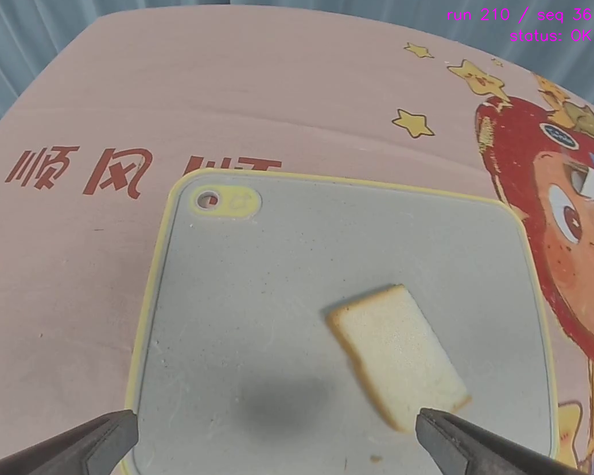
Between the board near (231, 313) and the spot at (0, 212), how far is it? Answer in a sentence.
It comes to 8.4 inches.
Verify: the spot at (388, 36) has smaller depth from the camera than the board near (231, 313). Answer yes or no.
no
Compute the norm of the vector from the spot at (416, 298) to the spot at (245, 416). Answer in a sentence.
My estimate is 4.5 inches.
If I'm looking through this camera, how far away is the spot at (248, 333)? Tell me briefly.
Around 5.9 inches.
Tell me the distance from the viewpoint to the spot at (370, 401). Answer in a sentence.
It's roughly 5.5 inches from the lens.
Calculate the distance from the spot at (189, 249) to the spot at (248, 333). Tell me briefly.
~2.4 inches
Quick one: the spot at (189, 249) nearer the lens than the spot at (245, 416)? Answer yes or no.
no
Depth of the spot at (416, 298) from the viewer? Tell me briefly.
6.7 inches or so.
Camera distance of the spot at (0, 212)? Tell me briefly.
Around 6.9 inches.
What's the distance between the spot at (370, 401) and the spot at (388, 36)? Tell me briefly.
Somewhere around 16.2 inches.
